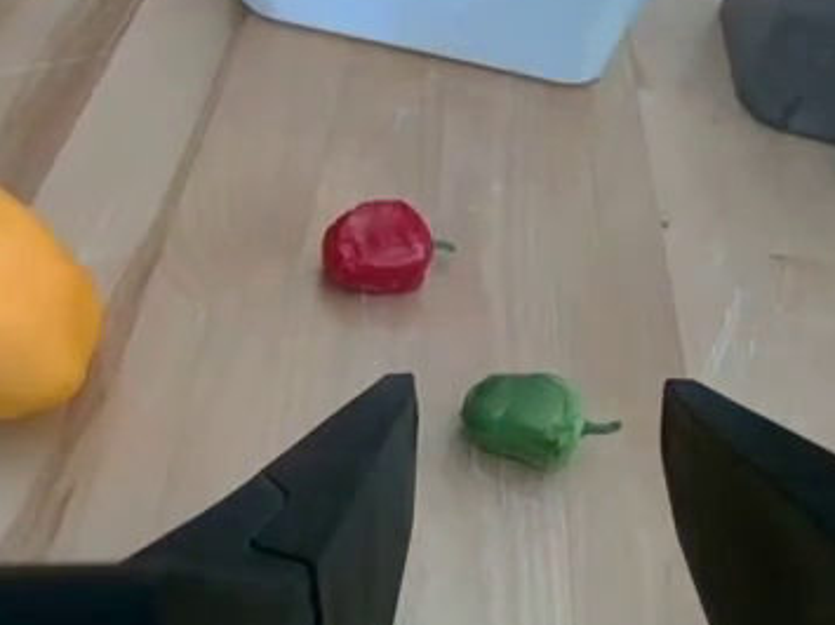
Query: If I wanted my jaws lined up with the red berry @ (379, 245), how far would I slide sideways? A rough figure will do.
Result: Left by 4 cm.
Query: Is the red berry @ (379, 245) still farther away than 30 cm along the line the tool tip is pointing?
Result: Nope.
